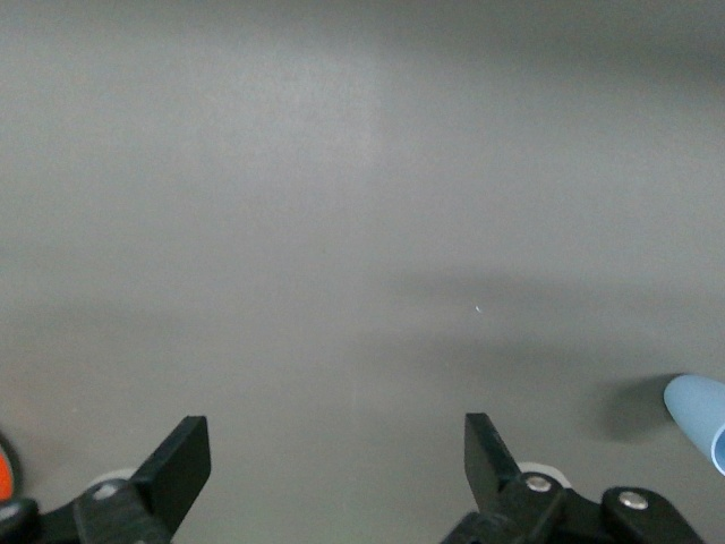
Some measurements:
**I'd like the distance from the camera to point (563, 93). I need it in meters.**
0.453

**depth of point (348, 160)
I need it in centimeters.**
48.6

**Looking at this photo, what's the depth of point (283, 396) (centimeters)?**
55.9

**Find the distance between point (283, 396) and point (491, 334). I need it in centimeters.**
26.9

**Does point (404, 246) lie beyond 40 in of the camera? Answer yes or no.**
no

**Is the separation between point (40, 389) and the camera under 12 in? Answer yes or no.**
no

